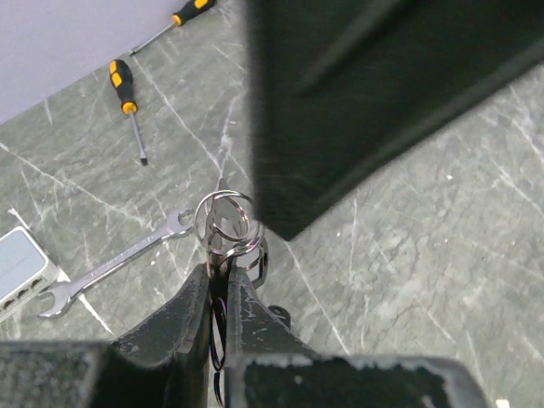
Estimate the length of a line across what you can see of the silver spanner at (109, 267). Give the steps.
Actual span ≈ 13.9 cm
Edges: (54, 302), (181, 223)
Apparent span = √((181 - 54)² + (302 - 223)²) = 150 px
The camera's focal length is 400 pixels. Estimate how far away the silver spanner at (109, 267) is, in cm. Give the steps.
Depth = focal length × actual span / apparent span = 400 × 13.9 / 150 = 37.1 cm
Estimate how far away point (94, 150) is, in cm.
49.7
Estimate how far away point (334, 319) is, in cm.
33.5
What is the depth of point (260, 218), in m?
0.09
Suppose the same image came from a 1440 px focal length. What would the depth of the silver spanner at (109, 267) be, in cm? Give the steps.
Depth = focal length × actual span / apparent span = 1440 × 13.9 / 150 = 133.4 cm
